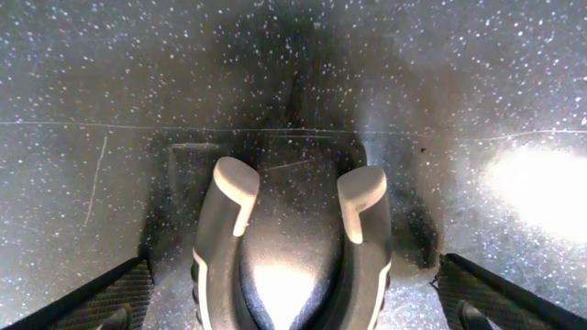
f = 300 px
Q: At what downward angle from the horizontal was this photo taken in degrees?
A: 70
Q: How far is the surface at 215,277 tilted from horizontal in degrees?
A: 10
